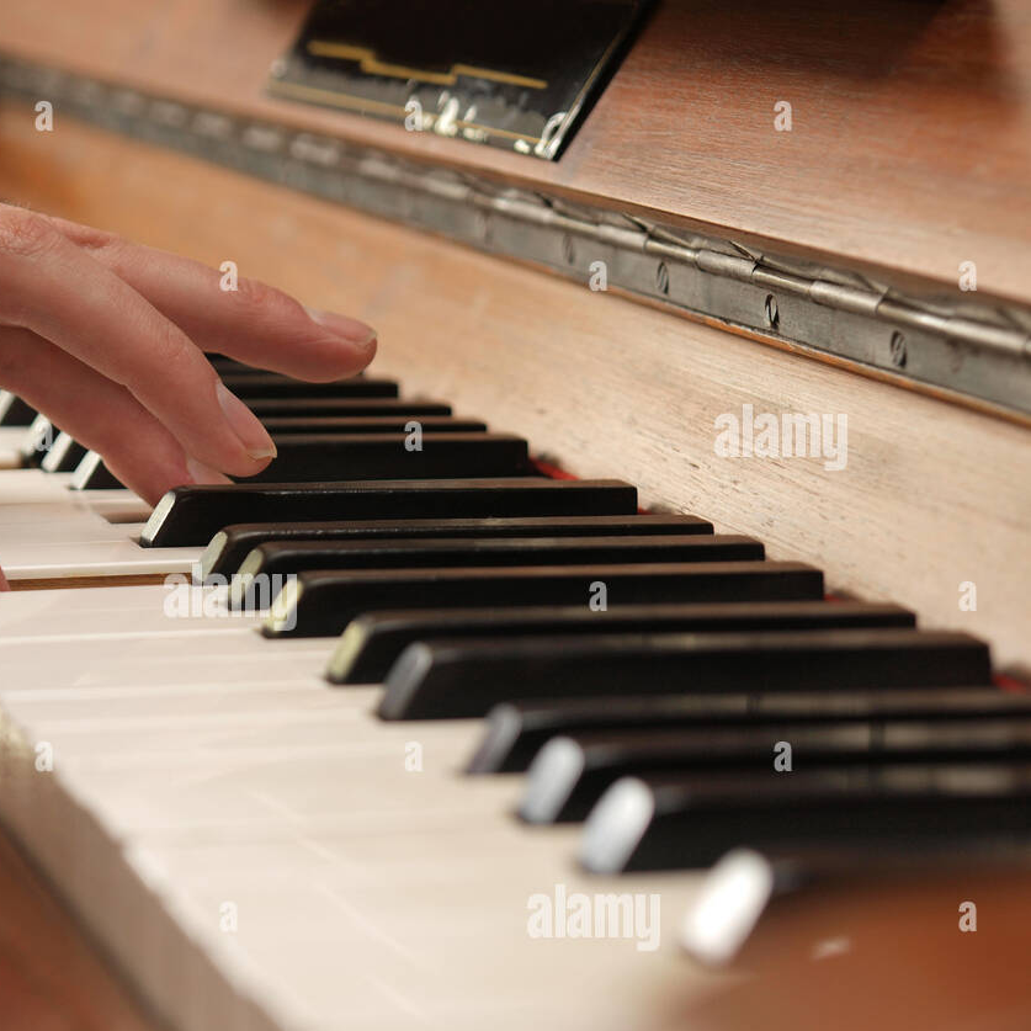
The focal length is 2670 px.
how big is the black piano key @ x=671, y=668 lengthwise
Answer in inches.
~3.5 in
camera to the black piano key @ x=671, y=668 distance pls
Answer in inches.
~15.3 in
